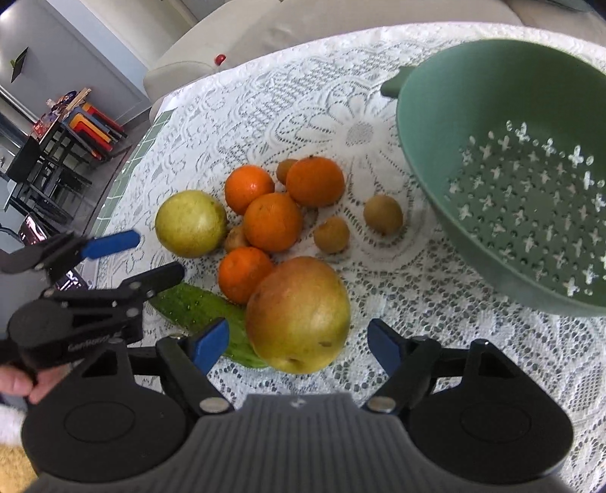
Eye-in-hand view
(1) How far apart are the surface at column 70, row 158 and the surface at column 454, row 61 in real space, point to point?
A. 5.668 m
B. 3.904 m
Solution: B
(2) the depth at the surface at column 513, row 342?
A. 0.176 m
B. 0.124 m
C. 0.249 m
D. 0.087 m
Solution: B
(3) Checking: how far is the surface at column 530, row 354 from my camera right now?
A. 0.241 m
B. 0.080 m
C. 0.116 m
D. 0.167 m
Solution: C
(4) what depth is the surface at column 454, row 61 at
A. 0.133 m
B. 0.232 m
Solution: A
